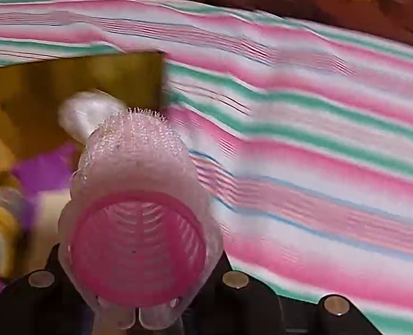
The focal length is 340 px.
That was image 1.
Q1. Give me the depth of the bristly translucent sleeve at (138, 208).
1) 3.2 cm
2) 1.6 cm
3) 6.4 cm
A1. 3

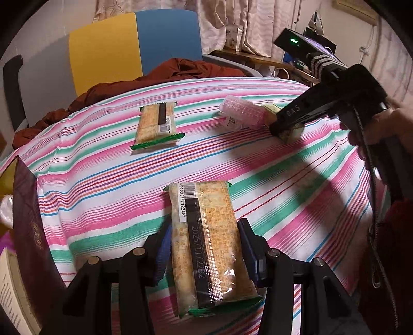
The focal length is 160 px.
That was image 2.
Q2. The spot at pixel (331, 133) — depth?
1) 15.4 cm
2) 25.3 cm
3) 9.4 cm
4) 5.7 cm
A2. 2

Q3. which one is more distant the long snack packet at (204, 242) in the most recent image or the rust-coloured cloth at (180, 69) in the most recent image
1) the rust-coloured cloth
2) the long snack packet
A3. 1

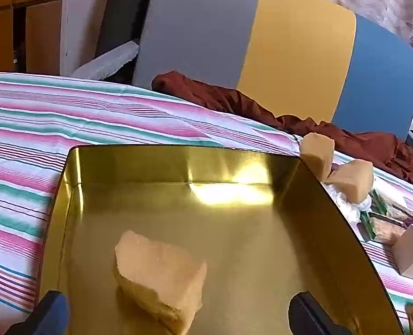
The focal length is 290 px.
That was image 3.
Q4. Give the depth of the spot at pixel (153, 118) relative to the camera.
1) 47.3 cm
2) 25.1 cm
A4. 1

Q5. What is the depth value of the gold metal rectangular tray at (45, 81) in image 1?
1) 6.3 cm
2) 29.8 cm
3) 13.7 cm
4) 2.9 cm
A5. 2

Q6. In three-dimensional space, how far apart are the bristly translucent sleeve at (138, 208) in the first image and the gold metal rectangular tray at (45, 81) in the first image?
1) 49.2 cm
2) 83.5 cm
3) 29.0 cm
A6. 3

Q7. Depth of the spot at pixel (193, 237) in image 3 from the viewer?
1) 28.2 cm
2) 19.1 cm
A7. 1

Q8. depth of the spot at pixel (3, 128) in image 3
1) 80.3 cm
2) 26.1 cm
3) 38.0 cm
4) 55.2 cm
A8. 3

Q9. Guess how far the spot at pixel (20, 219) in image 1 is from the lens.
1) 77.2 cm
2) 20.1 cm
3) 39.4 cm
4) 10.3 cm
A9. 2

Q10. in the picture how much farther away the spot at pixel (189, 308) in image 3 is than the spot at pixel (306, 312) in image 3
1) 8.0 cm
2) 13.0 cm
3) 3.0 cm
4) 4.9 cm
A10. 1

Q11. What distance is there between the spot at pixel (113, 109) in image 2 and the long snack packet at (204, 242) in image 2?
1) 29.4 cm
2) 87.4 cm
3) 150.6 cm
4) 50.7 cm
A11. 1

